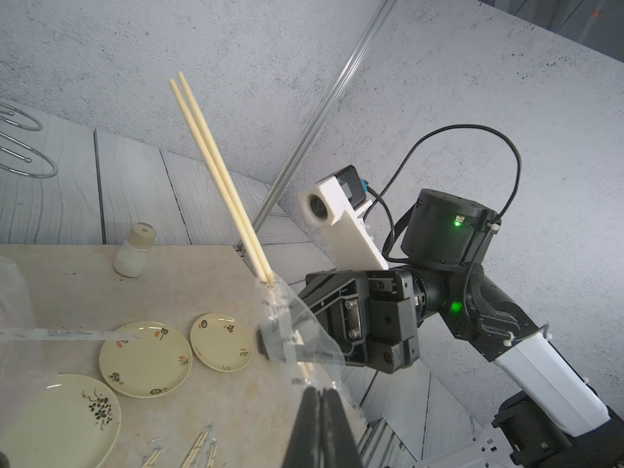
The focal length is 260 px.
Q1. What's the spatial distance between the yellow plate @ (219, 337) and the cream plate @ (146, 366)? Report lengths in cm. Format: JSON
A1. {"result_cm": 16.7}

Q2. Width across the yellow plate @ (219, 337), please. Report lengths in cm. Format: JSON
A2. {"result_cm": 15.2}

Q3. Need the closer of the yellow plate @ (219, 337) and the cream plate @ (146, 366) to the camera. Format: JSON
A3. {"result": "cream plate"}

